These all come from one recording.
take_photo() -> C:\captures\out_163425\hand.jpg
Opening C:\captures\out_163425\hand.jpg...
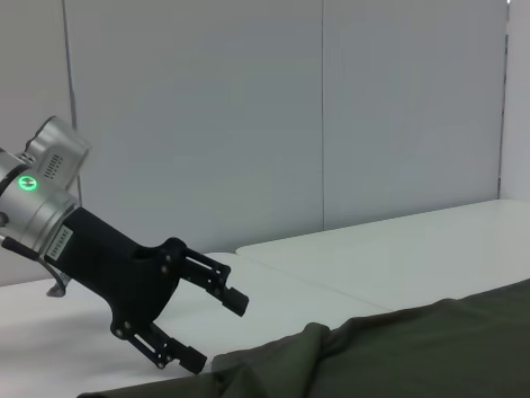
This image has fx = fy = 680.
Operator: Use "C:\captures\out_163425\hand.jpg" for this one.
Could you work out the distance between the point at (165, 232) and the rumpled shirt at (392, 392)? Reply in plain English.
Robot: The direct distance between the point at (165, 232) and the rumpled shirt at (392, 392) works out to 501 millimeters.
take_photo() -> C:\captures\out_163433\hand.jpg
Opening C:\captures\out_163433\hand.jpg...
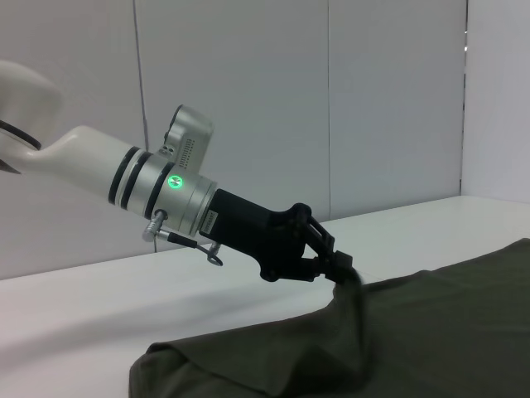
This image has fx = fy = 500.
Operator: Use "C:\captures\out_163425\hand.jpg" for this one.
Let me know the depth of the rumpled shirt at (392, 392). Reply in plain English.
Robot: The camera sees the rumpled shirt at (392, 392) at a depth of 496 millimeters.
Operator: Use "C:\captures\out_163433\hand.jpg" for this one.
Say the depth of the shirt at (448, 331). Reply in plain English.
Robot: The range from the camera to the shirt at (448, 331) is 510 millimeters.
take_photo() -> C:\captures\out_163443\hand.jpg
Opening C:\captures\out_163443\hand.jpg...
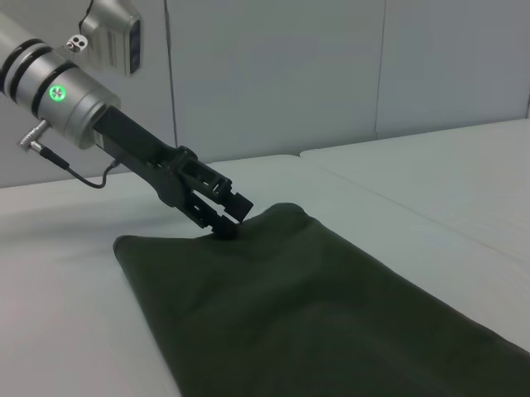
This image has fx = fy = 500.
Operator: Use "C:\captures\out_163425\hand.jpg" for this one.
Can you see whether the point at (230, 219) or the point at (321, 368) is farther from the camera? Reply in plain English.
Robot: Between the point at (321, 368) and the point at (230, 219), the one that lies farther from the camera is the point at (230, 219).
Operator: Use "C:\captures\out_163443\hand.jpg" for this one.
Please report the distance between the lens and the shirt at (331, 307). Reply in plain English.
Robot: The distance between the camera and the shirt at (331, 307) comes out to 397 millimeters.
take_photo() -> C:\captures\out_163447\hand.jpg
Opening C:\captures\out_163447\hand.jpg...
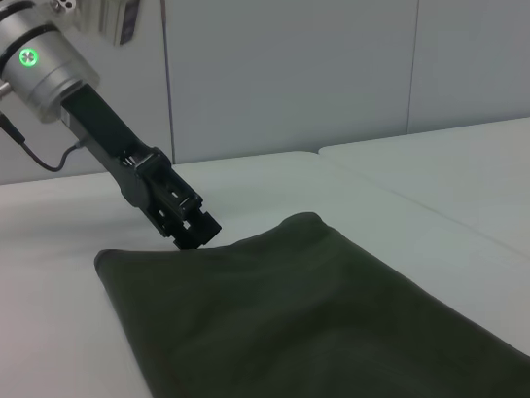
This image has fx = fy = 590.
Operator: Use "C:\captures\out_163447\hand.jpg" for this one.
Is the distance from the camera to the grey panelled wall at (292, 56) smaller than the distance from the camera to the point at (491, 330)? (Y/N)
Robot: N
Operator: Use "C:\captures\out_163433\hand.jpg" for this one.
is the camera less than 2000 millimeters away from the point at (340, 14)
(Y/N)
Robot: Y
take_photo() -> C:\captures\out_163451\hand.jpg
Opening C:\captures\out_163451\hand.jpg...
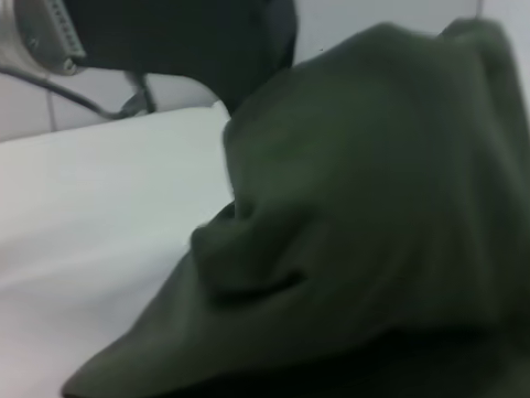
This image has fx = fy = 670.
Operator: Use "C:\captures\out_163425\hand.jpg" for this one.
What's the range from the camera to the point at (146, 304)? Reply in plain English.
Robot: The camera sees the point at (146, 304) at a depth of 531 millimeters.
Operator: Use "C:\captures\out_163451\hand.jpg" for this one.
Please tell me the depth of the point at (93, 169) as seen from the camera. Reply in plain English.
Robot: From the look of it, the point at (93, 169) is 697 millimeters from the camera.
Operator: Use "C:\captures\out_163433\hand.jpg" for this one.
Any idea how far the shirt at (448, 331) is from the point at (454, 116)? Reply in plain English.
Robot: Going straight from the shirt at (448, 331) to the point at (454, 116) covers 830 millimeters.
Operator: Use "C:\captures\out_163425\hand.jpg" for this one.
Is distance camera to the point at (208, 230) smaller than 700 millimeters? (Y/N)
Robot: N
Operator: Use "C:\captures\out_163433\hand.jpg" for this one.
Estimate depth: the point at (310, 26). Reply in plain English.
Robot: From the look of it, the point at (310, 26) is 974 millimeters from the camera.
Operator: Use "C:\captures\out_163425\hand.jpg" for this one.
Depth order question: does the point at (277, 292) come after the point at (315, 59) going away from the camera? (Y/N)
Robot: N
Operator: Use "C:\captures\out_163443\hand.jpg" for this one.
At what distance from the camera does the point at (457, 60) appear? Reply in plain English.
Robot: The point at (457, 60) lies at roughly 991 millimeters from the camera.
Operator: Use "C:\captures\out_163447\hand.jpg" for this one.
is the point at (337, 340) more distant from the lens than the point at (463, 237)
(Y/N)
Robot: N
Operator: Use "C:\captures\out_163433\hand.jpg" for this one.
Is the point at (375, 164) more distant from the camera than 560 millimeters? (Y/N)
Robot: Y
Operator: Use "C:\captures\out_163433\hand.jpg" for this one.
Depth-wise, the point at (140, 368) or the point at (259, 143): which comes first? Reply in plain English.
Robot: Of the point at (140, 368) and the point at (259, 143), the camera is closer to the point at (140, 368).
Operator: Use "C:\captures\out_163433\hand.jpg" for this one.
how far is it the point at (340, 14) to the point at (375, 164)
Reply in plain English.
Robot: The segment joining the point at (340, 14) and the point at (375, 164) has a length of 325 millimeters.
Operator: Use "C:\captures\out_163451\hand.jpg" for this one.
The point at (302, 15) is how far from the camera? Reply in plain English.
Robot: The point at (302, 15) is at a depth of 1009 millimeters.
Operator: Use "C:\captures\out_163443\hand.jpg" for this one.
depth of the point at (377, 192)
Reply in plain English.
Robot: The point at (377, 192) appears at a camera distance of 681 millimeters.
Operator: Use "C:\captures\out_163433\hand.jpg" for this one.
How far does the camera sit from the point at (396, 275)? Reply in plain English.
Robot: Looking through the camera, the point at (396, 275) is about 697 millimeters away.
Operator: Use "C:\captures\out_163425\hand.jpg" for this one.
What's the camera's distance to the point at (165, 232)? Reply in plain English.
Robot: The camera is separated from the point at (165, 232) by 932 millimeters.
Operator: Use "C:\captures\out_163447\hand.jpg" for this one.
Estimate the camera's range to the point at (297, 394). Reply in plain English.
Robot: The range from the camera to the point at (297, 394) is 336 millimeters.
